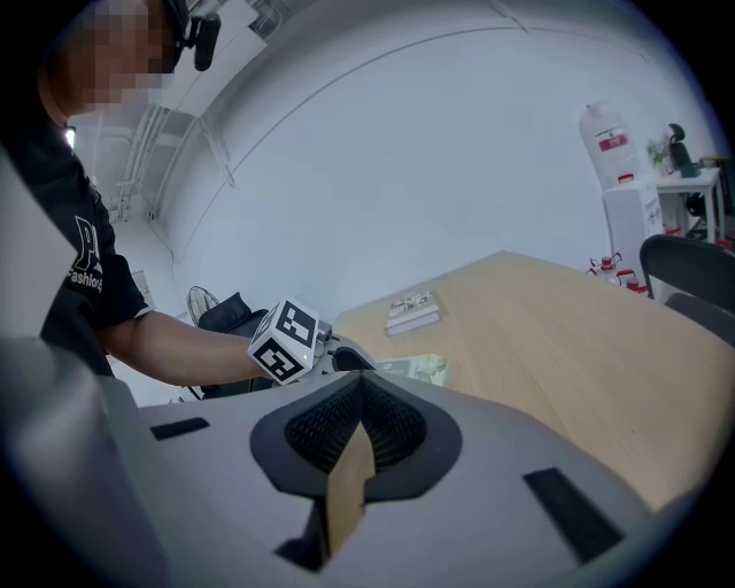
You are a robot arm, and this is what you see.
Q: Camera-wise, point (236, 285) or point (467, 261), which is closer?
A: point (467, 261)
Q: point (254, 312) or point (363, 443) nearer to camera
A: point (363, 443)
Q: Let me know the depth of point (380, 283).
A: 39.7 inches
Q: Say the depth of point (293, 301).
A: 8.8 inches
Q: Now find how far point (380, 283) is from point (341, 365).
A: 30.5 inches
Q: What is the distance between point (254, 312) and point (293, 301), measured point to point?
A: 32.5 inches
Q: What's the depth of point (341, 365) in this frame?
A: 10.3 inches
